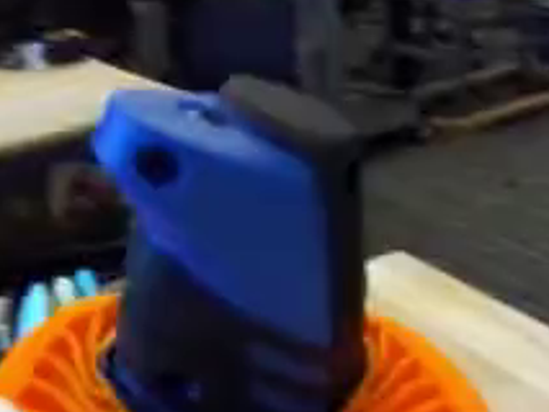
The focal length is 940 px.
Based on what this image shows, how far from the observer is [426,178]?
419.5 cm

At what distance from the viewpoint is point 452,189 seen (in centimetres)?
402.6

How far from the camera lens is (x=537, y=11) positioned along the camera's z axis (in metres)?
5.23

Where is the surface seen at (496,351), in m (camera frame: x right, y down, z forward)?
(0.211, 0.140, 0.906)

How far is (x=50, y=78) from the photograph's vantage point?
2.96 meters

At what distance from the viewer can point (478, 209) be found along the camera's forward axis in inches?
148.76

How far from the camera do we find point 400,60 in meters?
5.21

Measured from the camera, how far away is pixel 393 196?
13.210 feet

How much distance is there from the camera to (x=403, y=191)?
13.287ft

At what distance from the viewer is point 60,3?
4.92m

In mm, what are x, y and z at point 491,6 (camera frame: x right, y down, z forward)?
(1166, -1077, 5260)

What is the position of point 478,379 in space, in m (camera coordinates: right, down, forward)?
(0.185, 0.159, 0.859)
